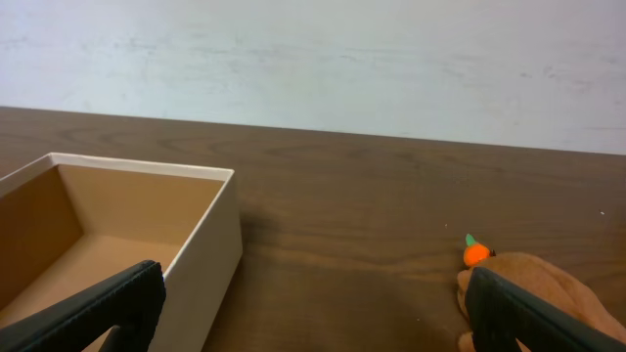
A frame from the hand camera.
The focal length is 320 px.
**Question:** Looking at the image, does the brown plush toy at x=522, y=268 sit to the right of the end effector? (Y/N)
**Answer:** Y.

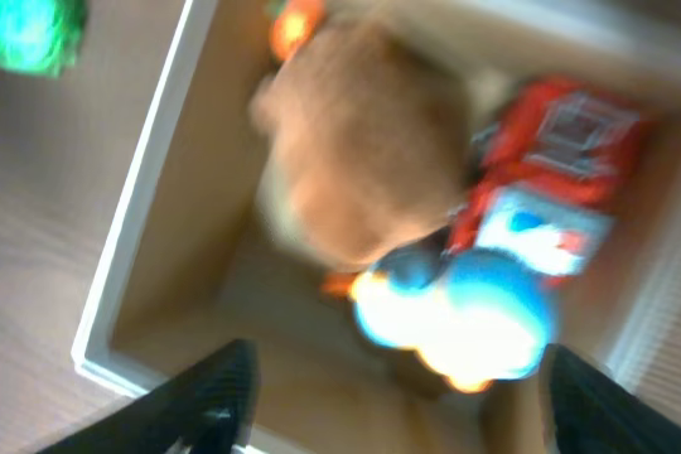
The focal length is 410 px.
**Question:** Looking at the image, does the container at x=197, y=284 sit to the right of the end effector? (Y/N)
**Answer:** N.

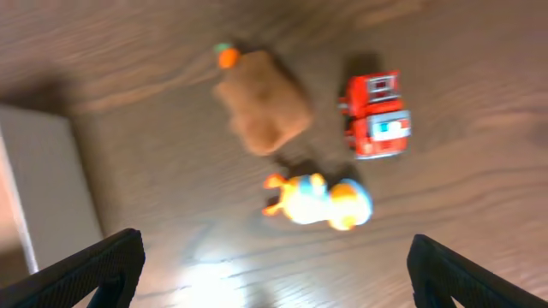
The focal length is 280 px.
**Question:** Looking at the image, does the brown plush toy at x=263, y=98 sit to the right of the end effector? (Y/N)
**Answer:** N.

